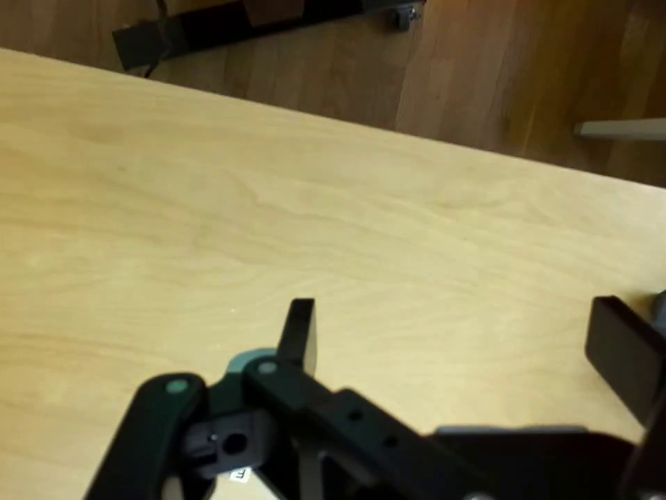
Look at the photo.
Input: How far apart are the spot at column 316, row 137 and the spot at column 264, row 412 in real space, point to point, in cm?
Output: 38.4
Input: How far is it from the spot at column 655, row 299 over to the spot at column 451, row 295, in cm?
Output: 21.9
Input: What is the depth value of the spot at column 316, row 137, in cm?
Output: 46.6
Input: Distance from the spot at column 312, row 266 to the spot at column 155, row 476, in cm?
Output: 40.9
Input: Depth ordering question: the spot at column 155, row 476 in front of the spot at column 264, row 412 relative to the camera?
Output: Yes.
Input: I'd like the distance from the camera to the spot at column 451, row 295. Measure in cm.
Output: 50.9
